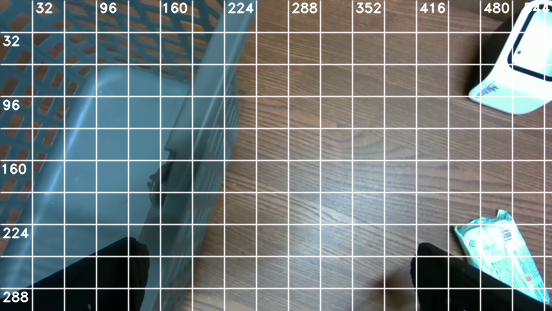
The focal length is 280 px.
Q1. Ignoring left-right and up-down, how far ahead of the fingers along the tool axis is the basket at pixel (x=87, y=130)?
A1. 295 mm

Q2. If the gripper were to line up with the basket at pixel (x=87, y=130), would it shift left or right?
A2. left

